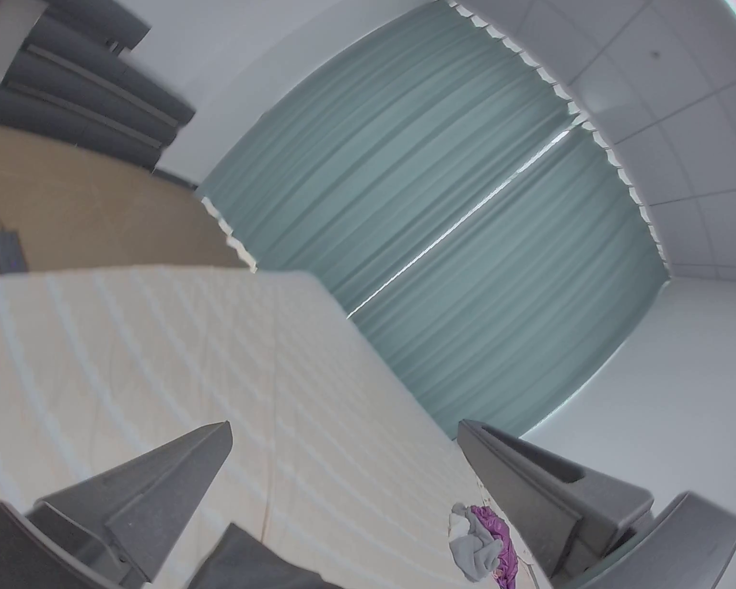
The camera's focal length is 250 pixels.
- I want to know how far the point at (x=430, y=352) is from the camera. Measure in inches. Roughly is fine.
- 67 inches.
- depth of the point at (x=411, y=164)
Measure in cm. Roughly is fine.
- 159 centimeters.
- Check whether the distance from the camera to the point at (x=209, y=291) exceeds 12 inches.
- Yep.
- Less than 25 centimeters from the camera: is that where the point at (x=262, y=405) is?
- Nope.
